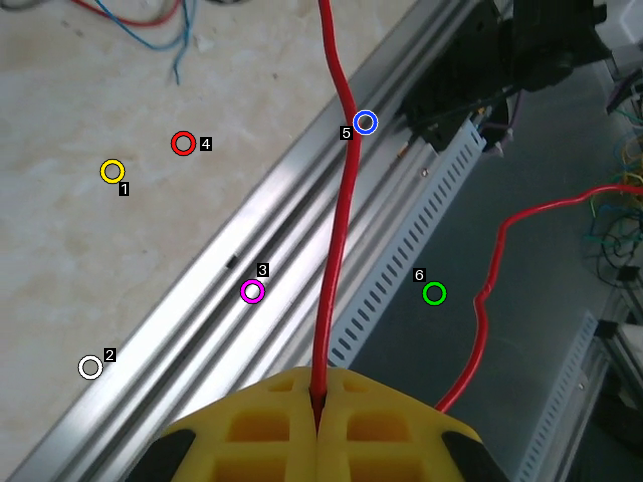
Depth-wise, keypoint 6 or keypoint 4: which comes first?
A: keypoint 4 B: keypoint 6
A: keypoint 4
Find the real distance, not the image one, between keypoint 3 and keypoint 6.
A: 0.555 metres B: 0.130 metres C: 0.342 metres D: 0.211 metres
D: 0.211 metres
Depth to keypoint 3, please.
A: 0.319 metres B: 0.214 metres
A: 0.319 metres
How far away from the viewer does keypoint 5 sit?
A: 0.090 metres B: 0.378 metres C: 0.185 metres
B: 0.378 metres
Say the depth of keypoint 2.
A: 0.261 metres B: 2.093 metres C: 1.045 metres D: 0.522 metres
A: 0.261 metres
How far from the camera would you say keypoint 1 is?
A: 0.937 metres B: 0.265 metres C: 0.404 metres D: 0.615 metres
B: 0.265 metres
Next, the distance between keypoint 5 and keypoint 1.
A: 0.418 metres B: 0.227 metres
B: 0.227 metres
